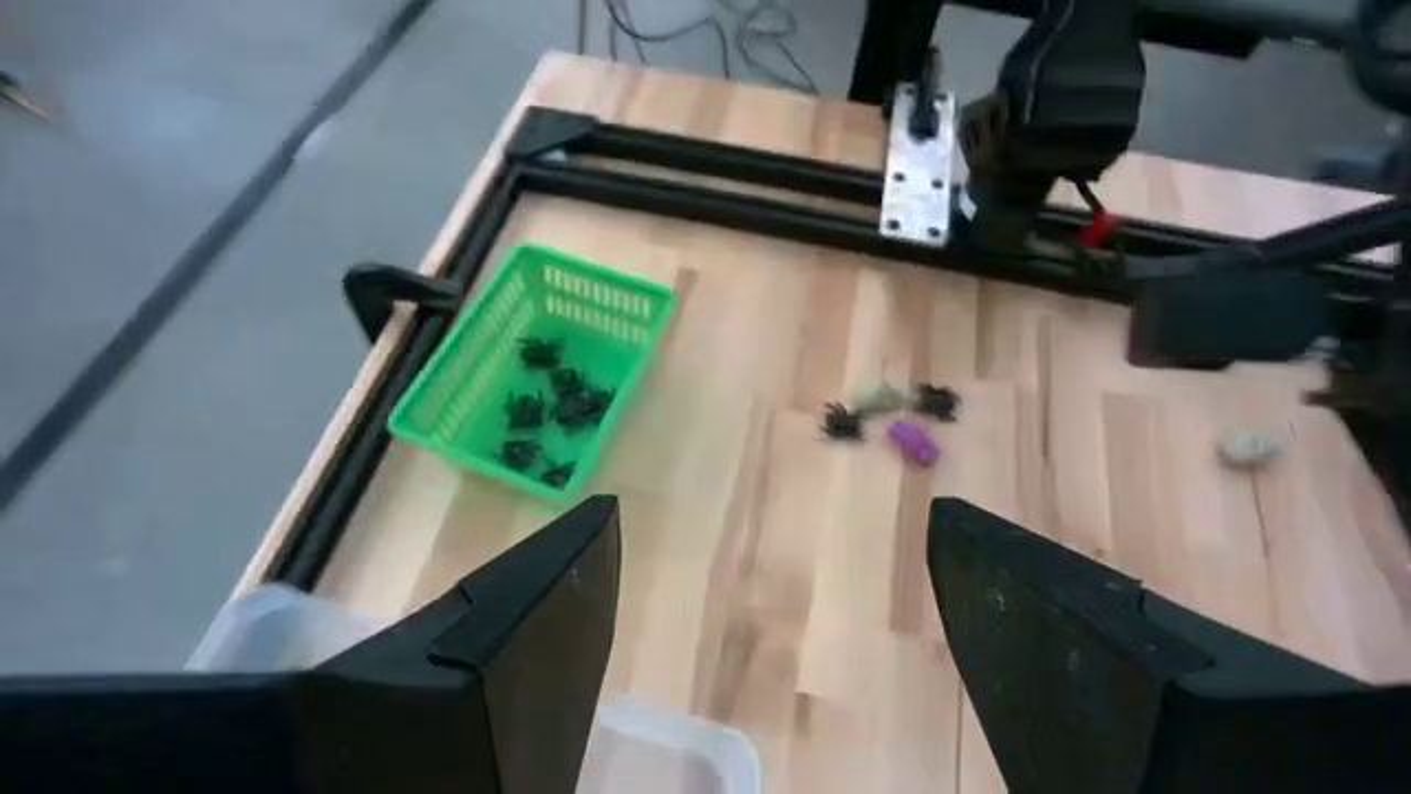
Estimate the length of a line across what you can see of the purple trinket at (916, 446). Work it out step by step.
True span ≈ 3.4 cm
Edge pixels: (896, 421), (931, 464)
Span in pixels = √((931 - 896)² + (464 - 421)²) = 55 px
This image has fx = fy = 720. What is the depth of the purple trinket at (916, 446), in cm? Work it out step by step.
Depth = focal length · true span / span in pixels = 720 · 3.4 / 55 = 44.5 cm
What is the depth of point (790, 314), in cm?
51.0
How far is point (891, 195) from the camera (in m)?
0.55
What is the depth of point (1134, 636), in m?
0.07
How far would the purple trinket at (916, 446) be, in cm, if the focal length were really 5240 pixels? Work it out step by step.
Depth = focal length · true span / span in pixels = 5240 · 3.4 / 55 = 323.9 cm
